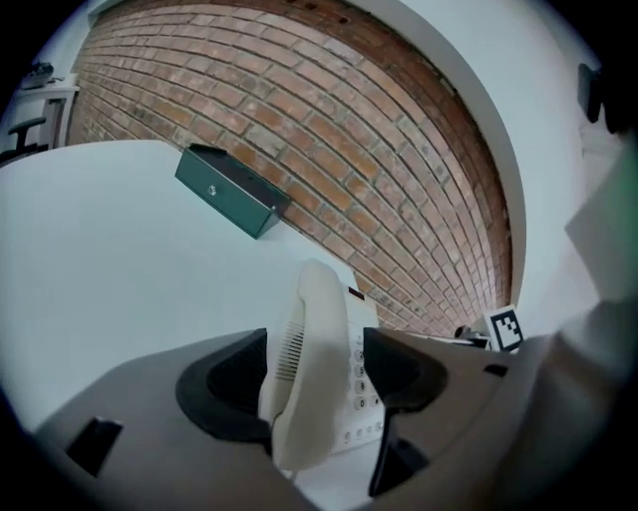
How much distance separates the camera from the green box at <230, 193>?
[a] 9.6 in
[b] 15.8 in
[a] 9.6 in
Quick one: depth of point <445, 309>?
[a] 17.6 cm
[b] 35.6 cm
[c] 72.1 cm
[c] 72.1 cm
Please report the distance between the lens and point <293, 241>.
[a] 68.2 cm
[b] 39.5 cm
[b] 39.5 cm
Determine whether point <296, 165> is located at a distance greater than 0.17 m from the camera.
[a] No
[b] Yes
[b] Yes
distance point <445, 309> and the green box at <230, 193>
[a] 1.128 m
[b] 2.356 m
[a] 1.128 m
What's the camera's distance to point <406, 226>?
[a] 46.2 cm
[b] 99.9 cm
[a] 46.2 cm
